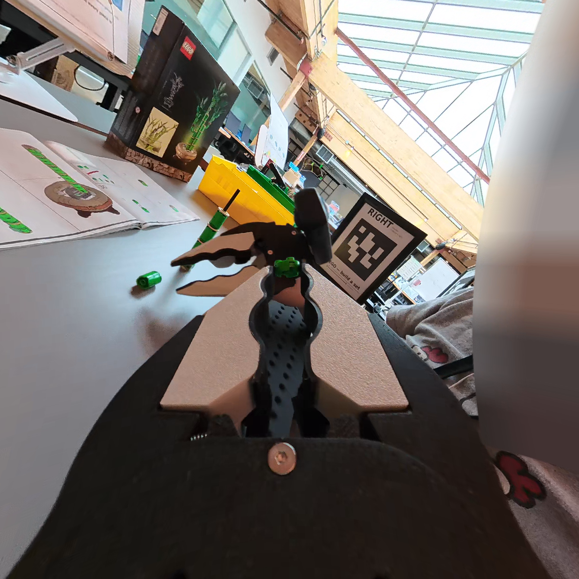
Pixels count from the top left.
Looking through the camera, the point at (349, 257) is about 0.827 metres away.
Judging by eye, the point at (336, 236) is 0.855 metres from the camera.
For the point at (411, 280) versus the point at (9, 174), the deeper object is the point at (411, 280).
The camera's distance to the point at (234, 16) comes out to 4.868 metres.
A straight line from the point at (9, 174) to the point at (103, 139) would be 0.323 metres long.
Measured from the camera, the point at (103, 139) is 0.505 metres away.
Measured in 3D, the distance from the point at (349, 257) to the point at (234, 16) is 6.842 metres.
